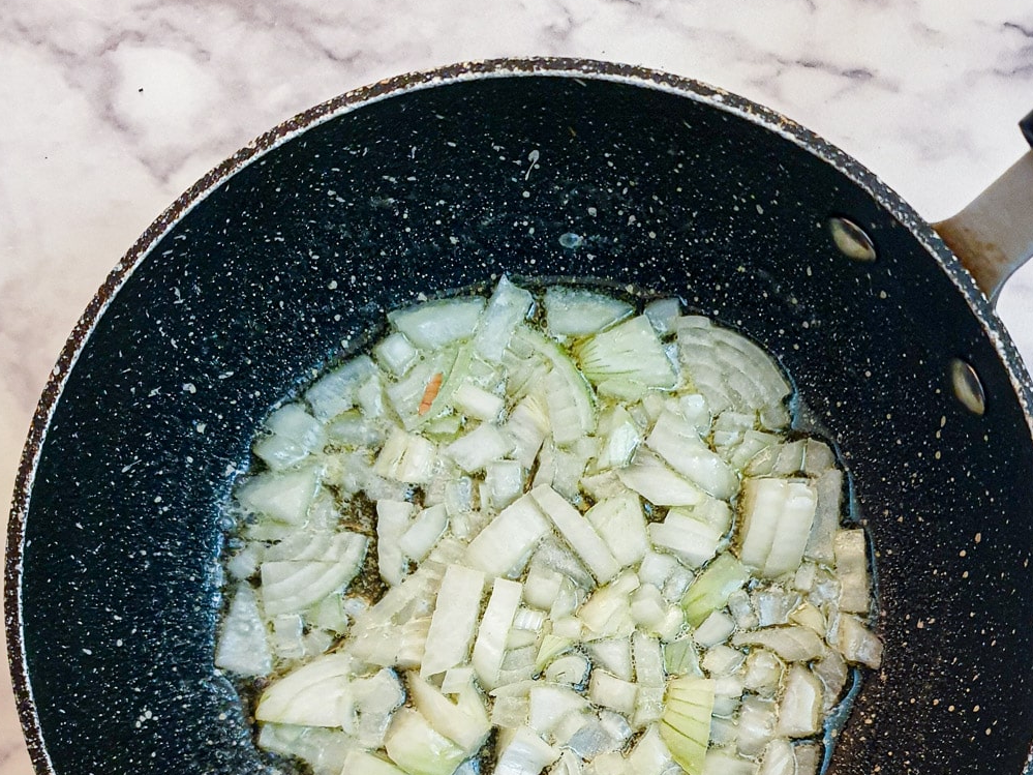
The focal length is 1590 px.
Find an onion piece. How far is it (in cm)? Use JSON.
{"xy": [453, 620], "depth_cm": 40.2}
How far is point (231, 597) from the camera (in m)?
0.41
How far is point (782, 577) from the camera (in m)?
0.41
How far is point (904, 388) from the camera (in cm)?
39.4
